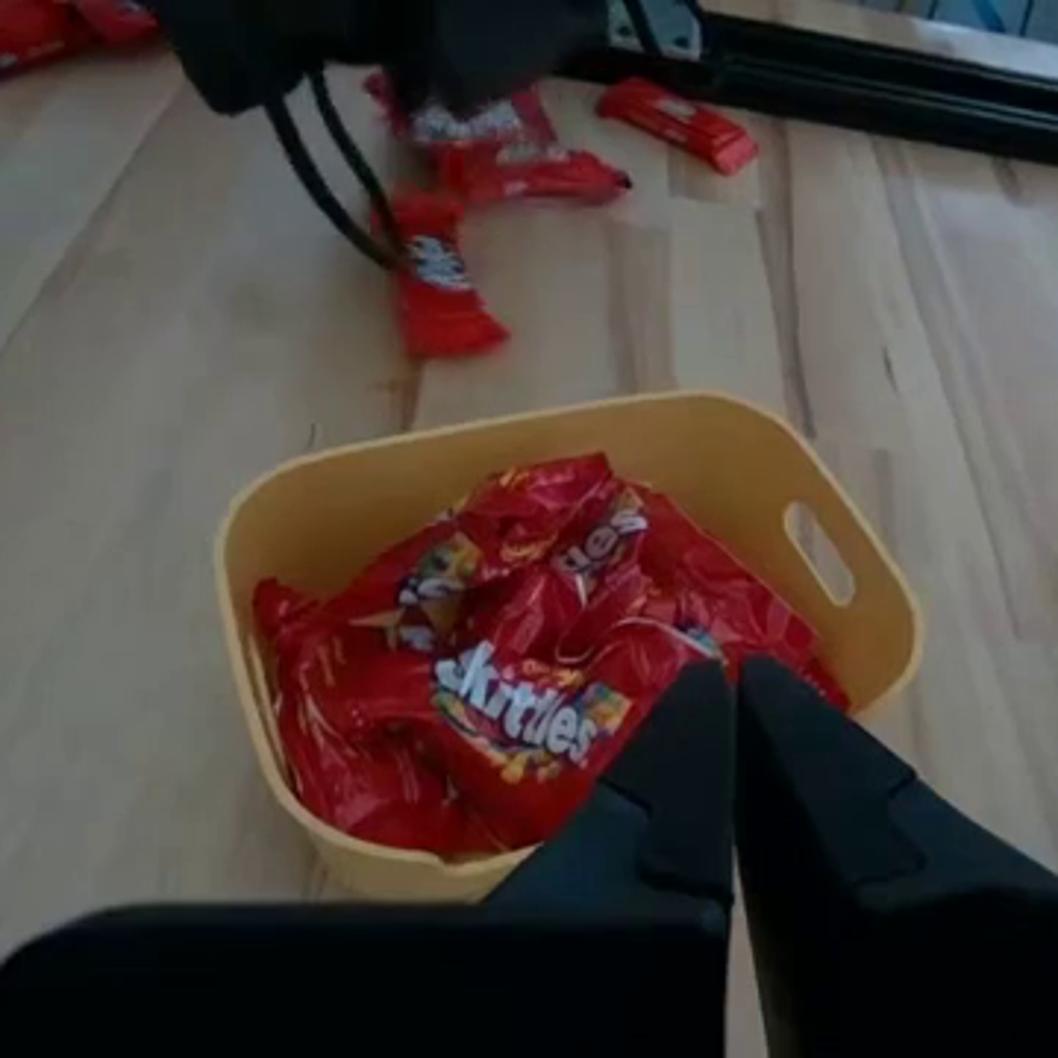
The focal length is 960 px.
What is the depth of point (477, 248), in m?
0.397
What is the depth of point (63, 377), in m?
0.314
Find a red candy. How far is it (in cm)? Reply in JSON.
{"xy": [636, 101], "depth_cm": 48.6}
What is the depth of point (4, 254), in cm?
34.7
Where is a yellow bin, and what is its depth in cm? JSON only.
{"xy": [695, 442], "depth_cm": 28.1}
